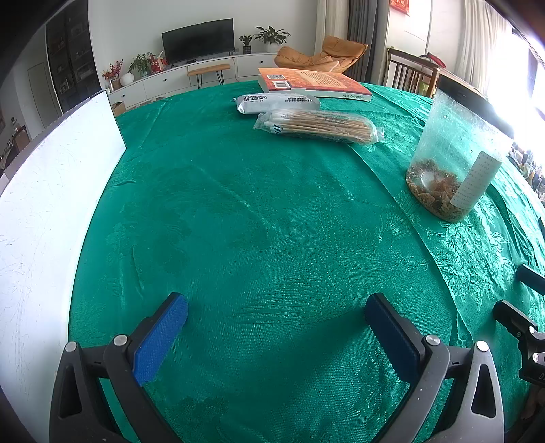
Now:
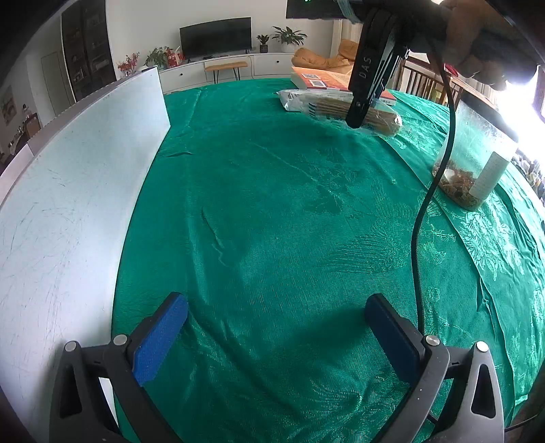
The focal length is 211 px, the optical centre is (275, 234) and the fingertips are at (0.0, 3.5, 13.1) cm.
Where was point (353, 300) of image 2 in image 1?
[270, 356]
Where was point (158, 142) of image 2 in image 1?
[111, 169]
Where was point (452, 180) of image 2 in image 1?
[430, 187]
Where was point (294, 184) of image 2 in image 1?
[223, 213]
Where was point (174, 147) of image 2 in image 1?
[122, 174]
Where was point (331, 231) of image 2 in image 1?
[254, 273]
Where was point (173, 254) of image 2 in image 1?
[107, 296]
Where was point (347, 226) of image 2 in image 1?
[276, 265]
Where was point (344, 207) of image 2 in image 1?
[277, 240]
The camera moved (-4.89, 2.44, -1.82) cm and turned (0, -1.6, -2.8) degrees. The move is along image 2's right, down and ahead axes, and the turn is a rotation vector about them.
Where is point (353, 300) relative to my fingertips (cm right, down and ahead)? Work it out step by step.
In image 1: (270, 356)
Lens distortion: too large to triangulate
Depth by eye ≈ 11.3 cm
Right of the camera ≈ 4.5 cm
Down from the camera ≈ 3.9 cm
From the fingertips = (right, down, depth) − fingertips = (4.5, 3.9, 11.3) − (0.0, 3.5, 13.1) = (4.5, 0.4, -1.8) cm
Is that point where the fingertips would close? maybe
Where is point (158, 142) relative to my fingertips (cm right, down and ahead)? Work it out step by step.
In image 1: (111, 169)
Lens distortion: too large to triangulate
Depth by eye ≈ 21.2 cm
Right of the camera ≈ -14.4 cm
Down from the camera ≈ -11.2 cm
From the fingertips = (right, down, depth) − fingertips = (-14.4, -11.2, 21.2) − (0.0, 3.5, 13.1) = (-14.4, -14.7, 8.1) cm
Is that point where the fingertips would close? no
